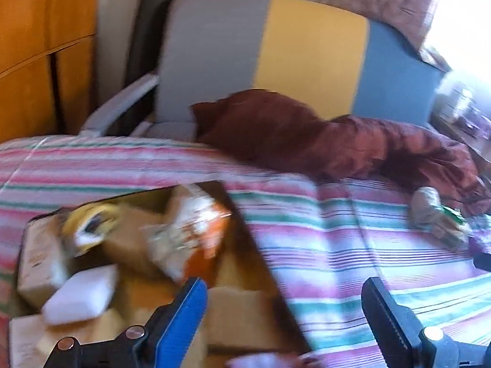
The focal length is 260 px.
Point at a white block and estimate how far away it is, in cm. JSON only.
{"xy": [77, 294], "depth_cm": 15.4}
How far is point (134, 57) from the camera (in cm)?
79.2
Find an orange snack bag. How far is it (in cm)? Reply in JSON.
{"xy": [201, 234], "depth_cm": 23.4}
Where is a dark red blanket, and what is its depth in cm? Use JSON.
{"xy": [332, 142], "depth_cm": 38.7}
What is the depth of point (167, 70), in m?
0.796
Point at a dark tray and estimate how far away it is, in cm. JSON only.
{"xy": [286, 319], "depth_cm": 20.7}
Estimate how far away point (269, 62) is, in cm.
81.6
